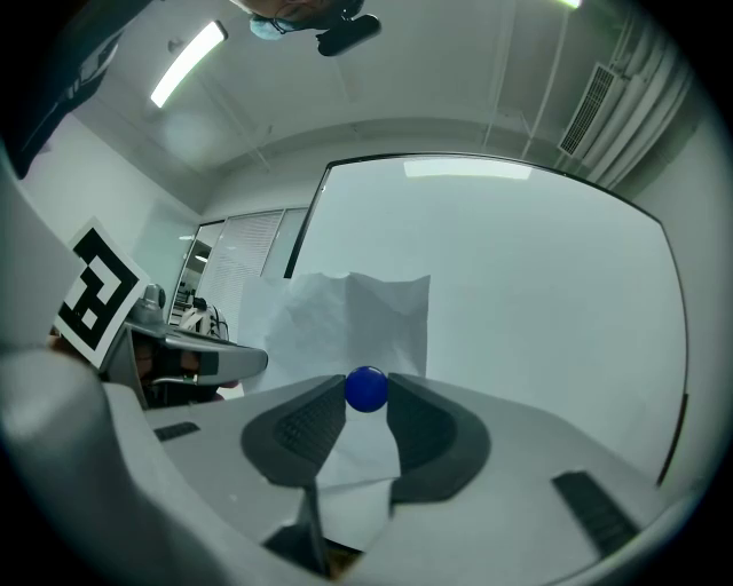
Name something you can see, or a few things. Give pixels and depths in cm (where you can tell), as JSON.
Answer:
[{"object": "paper", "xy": [355, 316]}, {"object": "magnet", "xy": [368, 389], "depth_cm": 10.4}]

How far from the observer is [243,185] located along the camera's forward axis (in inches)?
81.21

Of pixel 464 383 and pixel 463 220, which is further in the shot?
pixel 463 220

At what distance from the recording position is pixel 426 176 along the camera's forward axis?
1.060ft

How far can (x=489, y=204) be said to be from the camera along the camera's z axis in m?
0.268

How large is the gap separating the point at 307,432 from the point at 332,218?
0.366 metres

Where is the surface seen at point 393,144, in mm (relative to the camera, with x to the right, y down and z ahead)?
(314, -1699, 1641)

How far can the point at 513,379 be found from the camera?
182 millimetres

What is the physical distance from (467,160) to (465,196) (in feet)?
0.417

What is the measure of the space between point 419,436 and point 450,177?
16.60 inches

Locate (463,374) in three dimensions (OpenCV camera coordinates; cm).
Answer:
(13.2, 11.4, 20.4)

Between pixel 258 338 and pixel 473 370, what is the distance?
26.9 centimetres

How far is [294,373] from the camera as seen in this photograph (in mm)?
158

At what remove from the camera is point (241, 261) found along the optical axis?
1.619 m

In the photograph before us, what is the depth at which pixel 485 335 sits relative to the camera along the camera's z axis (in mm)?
212

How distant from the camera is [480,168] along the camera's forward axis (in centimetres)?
29.6

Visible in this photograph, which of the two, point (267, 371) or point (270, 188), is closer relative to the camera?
point (267, 371)

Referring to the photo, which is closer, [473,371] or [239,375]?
[239,375]
